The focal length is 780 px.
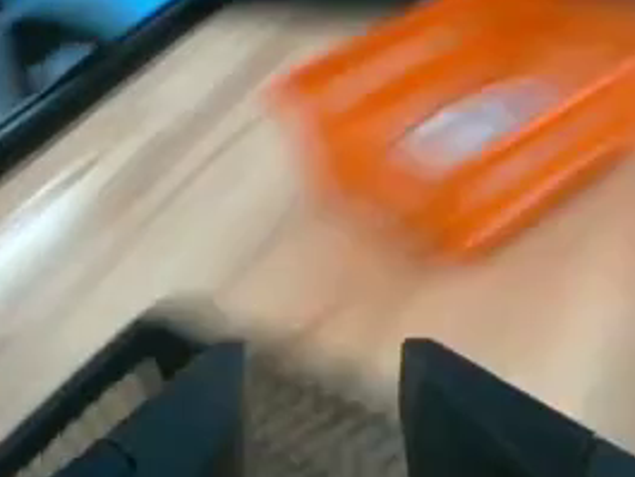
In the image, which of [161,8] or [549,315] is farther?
[161,8]

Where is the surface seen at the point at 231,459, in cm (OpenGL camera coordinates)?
(-0.9, -2.4, -8.3)

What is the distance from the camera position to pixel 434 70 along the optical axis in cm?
40.3

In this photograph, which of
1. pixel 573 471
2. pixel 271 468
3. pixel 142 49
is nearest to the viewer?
pixel 573 471

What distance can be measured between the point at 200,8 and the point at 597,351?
0.42m

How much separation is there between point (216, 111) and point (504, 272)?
217mm

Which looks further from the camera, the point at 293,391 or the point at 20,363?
the point at 20,363

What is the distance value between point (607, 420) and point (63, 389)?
0.17m

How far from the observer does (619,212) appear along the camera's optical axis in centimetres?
33.3

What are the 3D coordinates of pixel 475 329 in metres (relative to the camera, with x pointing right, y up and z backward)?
(0.057, -0.033, -0.289)

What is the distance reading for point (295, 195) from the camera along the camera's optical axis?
1.232ft

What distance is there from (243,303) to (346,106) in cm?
11.4

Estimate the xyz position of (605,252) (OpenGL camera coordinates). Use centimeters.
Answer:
(11.2, -0.6, -31.3)

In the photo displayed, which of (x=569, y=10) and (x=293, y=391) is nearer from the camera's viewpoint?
(x=293, y=391)

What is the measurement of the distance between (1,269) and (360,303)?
174 millimetres

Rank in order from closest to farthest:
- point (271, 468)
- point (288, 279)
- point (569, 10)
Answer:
point (271, 468) < point (288, 279) < point (569, 10)

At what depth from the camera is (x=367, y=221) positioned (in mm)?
351

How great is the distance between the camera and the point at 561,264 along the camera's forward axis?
31.1 cm

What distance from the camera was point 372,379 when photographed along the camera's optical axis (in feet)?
0.90

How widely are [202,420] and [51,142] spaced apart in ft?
1.36

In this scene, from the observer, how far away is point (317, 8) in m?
0.56

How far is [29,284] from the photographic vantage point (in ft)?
1.13

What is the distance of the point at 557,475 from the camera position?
2.70 inches
